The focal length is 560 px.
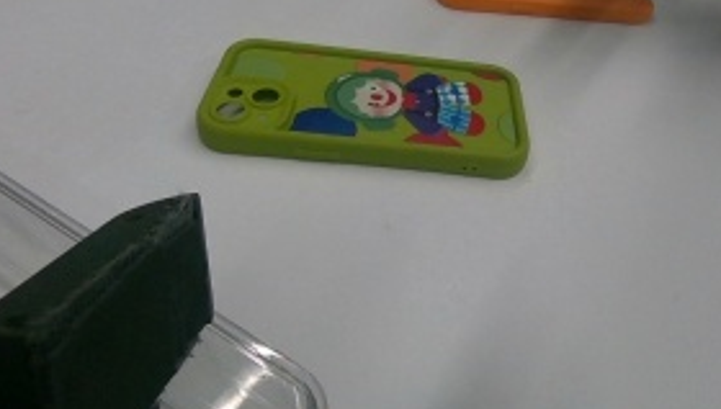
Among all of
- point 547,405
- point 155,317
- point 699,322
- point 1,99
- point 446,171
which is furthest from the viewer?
point 1,99

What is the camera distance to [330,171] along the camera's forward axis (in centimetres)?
25.4

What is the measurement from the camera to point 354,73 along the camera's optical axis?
28.6 centimetres

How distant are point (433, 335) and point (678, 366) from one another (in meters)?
0.091

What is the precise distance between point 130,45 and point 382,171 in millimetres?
162

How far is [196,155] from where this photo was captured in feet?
0.846

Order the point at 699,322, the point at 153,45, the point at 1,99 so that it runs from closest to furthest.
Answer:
1. the point at 699,322
2. the point at 1,99
3. the point at 153,45

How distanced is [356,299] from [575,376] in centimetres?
8.3

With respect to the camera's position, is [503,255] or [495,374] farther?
[503,255]

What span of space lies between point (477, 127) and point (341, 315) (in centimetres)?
11.3

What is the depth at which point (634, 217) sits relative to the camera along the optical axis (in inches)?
9.51

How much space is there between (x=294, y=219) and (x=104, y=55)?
0.154 meters

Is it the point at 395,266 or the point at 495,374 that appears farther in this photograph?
the point at 395,266

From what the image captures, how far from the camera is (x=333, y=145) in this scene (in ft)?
0.822

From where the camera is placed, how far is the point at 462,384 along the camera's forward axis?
18.8cm

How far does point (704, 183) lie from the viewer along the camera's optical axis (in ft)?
0.849

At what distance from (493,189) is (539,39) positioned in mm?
143

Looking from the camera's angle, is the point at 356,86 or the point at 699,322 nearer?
the point at 699,322

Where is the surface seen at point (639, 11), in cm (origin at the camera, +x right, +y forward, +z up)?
(19.3, 35.9, 13.4)

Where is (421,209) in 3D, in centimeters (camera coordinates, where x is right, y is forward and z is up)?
(2.6, 24.0, -0.2)

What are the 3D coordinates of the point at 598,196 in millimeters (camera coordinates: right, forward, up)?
(111, 250, 3)

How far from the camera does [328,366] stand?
0.630 ft

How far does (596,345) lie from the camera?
0.199m
